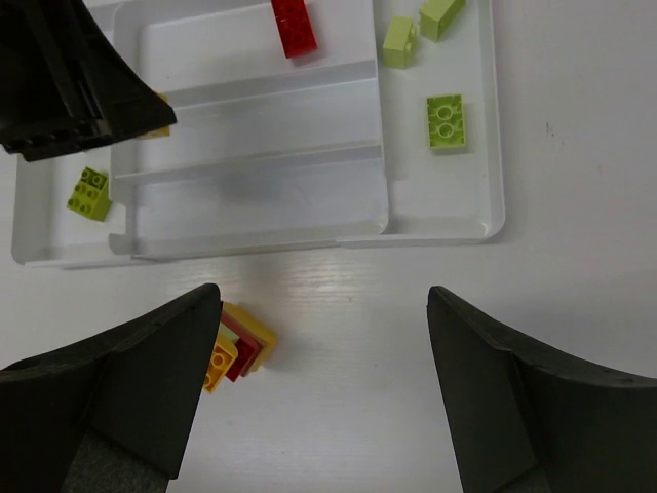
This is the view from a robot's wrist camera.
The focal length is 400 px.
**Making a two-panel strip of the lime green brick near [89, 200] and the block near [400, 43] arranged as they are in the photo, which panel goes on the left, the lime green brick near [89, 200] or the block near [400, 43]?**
The lime green brick

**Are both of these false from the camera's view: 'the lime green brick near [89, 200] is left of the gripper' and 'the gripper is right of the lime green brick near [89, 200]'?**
No

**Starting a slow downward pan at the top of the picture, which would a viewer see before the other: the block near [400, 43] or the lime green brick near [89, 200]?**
The block

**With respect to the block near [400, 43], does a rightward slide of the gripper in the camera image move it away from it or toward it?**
Toward it

